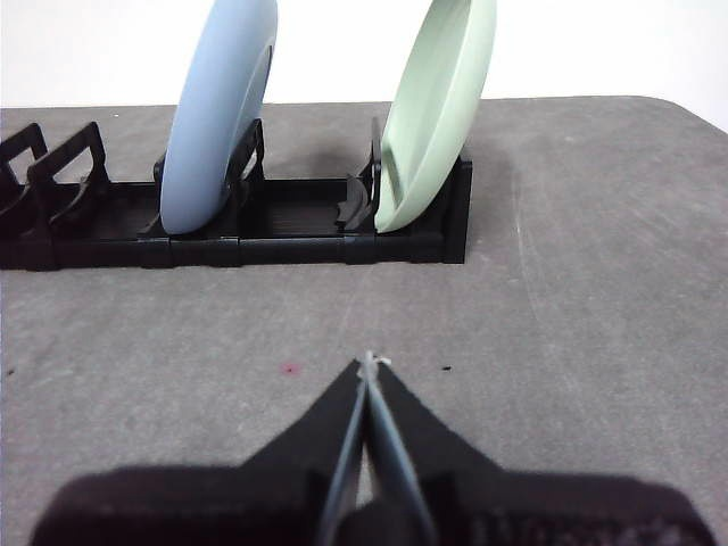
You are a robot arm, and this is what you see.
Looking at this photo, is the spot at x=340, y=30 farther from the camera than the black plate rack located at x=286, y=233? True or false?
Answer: true
